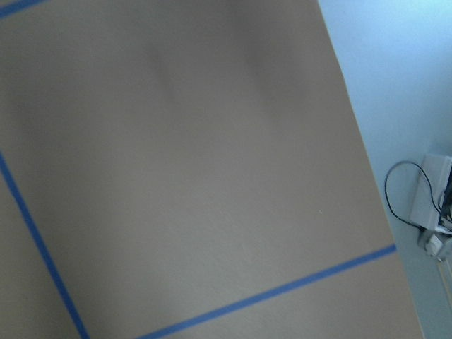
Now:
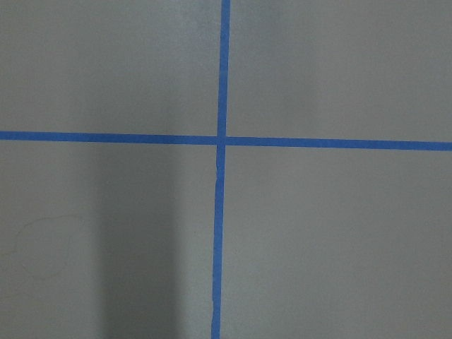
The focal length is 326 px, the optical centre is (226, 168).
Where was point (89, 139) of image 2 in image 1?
out of view
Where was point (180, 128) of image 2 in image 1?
out of view
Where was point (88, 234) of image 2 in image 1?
out of view
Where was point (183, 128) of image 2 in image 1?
out of view
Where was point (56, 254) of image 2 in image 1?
out of view
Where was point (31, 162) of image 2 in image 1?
out of view
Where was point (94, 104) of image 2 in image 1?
out of view
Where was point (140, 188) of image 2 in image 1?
out of view
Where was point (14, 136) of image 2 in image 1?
out of view
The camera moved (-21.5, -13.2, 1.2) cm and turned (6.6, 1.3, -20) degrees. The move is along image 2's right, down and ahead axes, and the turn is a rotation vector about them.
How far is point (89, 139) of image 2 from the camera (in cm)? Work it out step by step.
In image 1: out of view, so can't triangulate
Estimated depth ≈ 37.4 cm
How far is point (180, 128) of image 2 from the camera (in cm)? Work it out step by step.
In image 1: out of view, so can't triangulate
Estimated depth ≈ 37.6 cm
